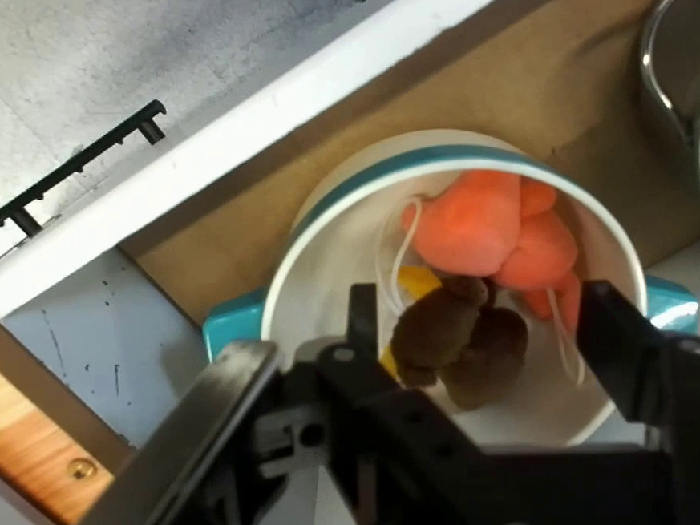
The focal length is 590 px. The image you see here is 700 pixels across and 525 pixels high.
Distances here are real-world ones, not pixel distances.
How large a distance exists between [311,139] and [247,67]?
49.2 cm

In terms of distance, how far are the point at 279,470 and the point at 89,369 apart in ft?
0.366

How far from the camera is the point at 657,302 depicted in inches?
7.66

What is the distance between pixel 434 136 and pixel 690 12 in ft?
0.294

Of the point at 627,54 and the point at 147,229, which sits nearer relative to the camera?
the point at 627,54

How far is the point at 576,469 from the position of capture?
0.282 ft

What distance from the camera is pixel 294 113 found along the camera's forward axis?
14.7 cm

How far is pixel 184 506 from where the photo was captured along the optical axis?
0.269 feet

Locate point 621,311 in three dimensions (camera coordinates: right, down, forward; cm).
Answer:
(6.4, 1.1, 13.4)

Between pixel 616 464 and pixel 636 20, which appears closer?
pixel 616 464

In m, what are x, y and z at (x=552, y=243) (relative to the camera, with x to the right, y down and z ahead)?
(0.072, -0.007, 0.203)

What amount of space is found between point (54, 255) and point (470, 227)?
0.412 feet

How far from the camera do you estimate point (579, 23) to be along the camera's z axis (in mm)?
202

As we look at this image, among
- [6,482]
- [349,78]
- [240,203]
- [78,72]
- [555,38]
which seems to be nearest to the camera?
[349,78]

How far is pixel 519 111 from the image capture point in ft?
0.712

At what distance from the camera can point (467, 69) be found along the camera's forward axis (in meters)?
0.210

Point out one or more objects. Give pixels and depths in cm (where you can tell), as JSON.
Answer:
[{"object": "white pot", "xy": [315, 225]}, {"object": "dark brown plush toy", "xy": [435, 333], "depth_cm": 20.8}, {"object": "coral plush toy", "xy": [471, 225], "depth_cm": 19.8}]

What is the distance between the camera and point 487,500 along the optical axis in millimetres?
72
